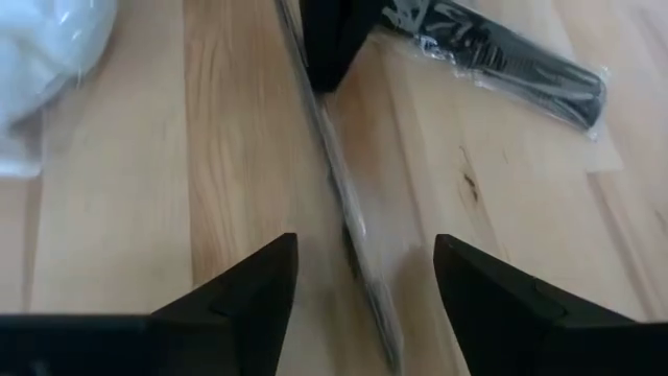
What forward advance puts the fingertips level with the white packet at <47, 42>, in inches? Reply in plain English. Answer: For the fingertips to be even with the white packet at <47, 42>, the arm must advance 0.6 inches.
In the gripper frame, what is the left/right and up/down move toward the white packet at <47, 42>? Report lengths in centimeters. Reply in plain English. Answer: In the gripper frame, pointing the fingers straight at the white packet at <47, 42> calls for a shift of 9.8 centimeters to the left and 6.2 centimeters up.
